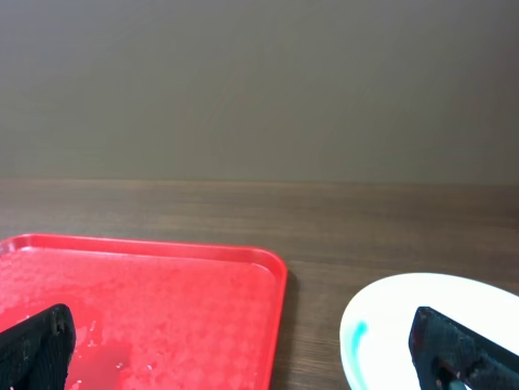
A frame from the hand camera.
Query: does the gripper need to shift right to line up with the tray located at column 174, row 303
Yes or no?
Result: No
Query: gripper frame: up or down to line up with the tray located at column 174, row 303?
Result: You'd move down.
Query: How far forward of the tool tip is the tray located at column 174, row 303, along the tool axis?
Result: It's 21.3 cm.
